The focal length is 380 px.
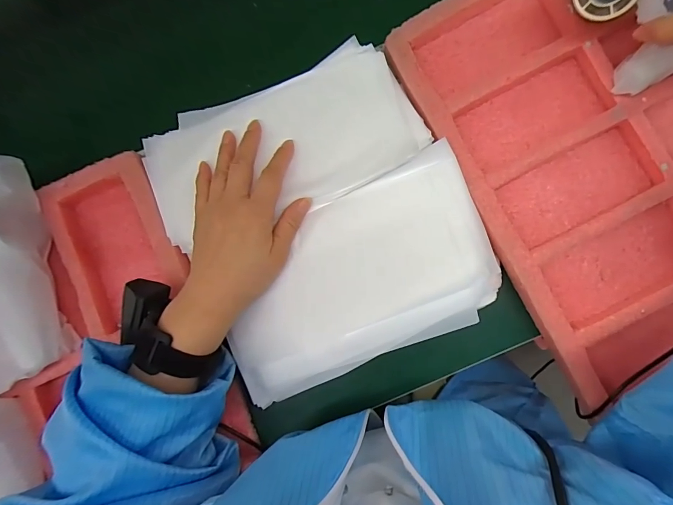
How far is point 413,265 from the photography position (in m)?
0.342

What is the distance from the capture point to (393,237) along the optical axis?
0.345 m

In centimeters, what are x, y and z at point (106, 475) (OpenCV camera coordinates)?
(-15.5, 15.3, 27.7)

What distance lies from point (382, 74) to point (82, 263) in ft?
1.080

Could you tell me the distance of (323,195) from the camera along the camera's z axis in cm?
34.5

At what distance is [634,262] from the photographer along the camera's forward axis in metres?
0.325

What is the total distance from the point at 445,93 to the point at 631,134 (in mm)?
177

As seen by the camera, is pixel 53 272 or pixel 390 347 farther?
pixel 53 272

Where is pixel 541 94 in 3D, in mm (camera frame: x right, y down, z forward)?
(203, -156, 350)

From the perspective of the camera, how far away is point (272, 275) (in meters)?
0.333

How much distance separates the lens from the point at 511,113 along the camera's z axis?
0.352m

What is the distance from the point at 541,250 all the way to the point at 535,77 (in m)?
0.170

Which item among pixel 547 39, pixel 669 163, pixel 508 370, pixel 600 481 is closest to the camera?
pixel 600 481

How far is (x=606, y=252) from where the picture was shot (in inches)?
12.98

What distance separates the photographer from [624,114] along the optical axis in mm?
319

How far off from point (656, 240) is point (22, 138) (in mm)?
676

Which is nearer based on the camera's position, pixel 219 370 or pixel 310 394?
pixel 219 370

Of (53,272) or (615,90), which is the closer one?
(615,90)

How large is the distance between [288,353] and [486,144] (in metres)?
0.270

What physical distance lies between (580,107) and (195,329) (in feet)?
1.318

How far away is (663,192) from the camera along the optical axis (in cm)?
30.8

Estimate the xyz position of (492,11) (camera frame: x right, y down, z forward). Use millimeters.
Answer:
(155, -238, 356)

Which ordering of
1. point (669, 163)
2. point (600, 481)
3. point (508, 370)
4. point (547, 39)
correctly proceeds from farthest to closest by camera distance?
point (508, 370) > point (547, 39) > point (669, 163) > point (600, 481)
